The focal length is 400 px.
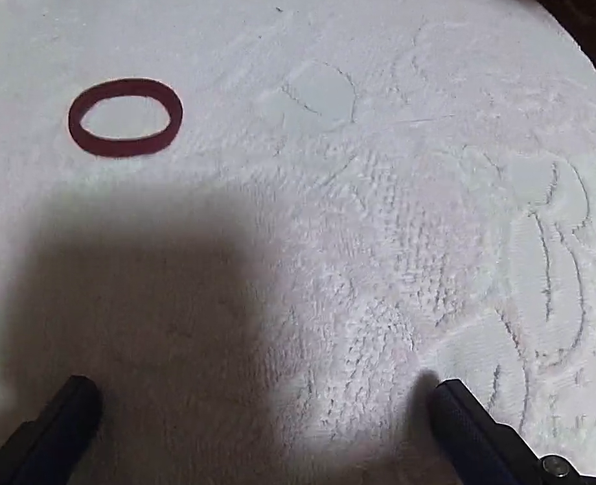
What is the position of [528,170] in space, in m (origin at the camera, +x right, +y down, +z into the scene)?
(0.107, -0.034, 0.159)

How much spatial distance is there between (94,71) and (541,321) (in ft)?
0.783

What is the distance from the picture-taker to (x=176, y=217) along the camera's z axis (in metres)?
0.138

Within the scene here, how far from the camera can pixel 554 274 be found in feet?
0.439

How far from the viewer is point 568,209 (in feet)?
0.493

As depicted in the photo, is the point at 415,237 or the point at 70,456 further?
the point at 415,237

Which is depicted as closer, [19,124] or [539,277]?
[539,277]

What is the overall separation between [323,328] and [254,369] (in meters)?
0.025

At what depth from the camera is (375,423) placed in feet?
0.345

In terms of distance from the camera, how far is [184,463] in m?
0.095

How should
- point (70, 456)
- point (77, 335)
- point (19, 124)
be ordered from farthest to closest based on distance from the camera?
point (19, 124)
point (77, 335)
point (70, 456)

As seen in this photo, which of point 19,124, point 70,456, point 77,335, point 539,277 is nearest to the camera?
point 70,456

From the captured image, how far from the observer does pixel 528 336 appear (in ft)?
0.397

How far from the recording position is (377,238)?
0.137m

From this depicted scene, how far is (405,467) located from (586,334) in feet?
0.295

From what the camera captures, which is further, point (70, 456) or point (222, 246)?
point (222, 246)

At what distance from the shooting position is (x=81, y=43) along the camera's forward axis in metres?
0.198

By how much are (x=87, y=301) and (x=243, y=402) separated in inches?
2.45

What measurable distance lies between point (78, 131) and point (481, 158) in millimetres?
181

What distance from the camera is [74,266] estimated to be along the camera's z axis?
125mm

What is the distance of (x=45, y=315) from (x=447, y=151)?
170 millimetres

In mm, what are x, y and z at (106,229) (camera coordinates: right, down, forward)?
(-69, -5, 133)

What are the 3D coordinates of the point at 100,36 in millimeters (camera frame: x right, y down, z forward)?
(-118, -130, 201)
